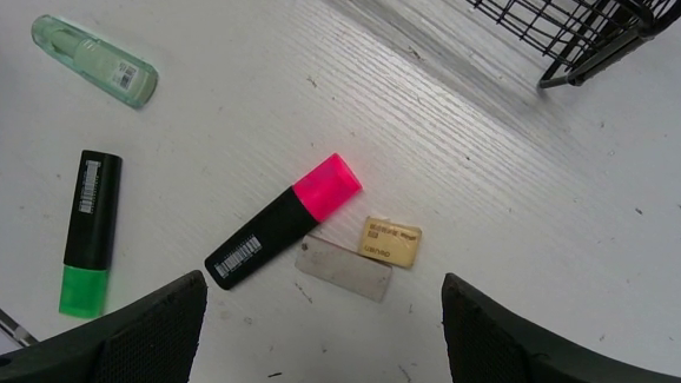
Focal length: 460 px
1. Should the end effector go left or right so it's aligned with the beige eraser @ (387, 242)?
right
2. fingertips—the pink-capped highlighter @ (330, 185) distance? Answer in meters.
0.119 m
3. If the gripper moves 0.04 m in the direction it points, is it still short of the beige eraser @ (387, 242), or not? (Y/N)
Y
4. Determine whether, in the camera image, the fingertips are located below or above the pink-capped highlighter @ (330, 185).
below
